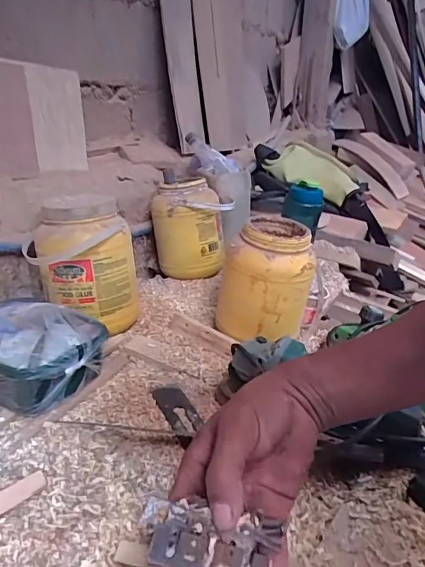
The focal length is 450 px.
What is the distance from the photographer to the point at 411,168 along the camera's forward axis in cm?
202.5

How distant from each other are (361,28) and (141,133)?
1.116m

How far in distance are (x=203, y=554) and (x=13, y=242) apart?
63.5cm

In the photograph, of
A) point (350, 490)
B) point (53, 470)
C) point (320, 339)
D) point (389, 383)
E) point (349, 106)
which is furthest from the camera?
point (349, 106)

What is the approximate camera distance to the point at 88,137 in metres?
1.105

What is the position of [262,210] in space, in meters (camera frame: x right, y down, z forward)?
(0.142, -0.209, 1.295)

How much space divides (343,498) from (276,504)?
0.839 feet

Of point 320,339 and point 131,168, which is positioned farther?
point 131,168

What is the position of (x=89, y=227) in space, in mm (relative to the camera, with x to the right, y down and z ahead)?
(-194, -88, 714)

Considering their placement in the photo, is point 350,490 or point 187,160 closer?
point 350,490

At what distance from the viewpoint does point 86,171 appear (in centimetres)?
97.5

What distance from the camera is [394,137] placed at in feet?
7.399

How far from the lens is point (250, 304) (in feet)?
2.515

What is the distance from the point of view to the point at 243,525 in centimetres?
31.9

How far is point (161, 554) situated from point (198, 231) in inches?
29.94

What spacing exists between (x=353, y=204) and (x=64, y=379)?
3.395ft

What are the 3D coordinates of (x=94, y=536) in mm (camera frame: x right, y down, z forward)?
(-116, 250, 446)

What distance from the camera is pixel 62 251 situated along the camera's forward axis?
0.706 metres

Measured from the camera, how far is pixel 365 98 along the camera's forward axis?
227.3 cm

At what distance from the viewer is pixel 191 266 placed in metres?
1.032

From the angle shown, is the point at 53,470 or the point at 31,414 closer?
the point at 53,470

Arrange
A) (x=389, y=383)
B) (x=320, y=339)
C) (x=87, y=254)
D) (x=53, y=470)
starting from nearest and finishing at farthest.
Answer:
(x=389, y=383)
(x=53, y=470)
(x=87, y=254)
(x=320, y=339)

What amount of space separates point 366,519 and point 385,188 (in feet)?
5.304
